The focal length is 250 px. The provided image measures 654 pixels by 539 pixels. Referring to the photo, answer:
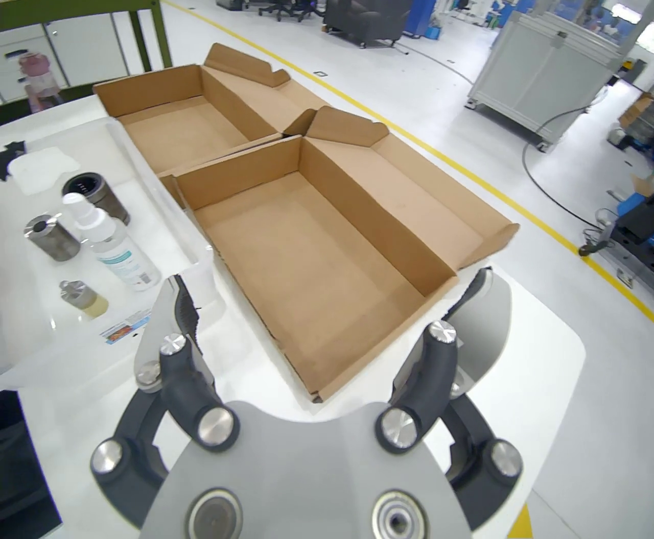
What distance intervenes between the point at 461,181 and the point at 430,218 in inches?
60.19

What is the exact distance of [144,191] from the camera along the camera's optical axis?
386 mm

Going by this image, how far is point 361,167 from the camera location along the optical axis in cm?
41.3

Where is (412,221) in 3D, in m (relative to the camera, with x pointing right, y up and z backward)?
(0.132, 0.053, -0.344)

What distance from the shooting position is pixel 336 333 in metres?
0.300

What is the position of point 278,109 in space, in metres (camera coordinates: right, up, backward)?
(-0.082, 0.310, -0.499)

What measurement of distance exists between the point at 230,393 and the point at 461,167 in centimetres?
202.6

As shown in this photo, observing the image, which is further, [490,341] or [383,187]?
[383,187]

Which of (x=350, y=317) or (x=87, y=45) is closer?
(x=350, y=317)

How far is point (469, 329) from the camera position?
0.085 m

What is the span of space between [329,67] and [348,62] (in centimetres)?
36.4

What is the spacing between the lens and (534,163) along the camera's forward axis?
1.967 metres

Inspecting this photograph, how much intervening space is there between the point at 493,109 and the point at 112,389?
3.532 m

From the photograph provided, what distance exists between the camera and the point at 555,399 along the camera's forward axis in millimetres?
290

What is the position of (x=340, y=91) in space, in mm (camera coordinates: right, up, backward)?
(196, 1484, -2112)

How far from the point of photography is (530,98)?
6.668 ft

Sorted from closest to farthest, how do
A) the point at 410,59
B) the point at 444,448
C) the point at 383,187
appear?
the point at 444,448 < the point at 383,187 < the point at 410,59

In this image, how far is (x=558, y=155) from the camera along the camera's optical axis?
2173 mm

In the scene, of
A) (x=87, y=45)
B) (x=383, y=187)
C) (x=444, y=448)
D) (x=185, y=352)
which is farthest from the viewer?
(x=87, y=45)

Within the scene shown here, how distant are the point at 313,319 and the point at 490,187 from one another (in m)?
1.898

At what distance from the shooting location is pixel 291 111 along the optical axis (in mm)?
538

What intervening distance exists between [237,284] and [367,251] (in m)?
0.193

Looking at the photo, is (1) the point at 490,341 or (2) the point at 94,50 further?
(2) the point at 94,50
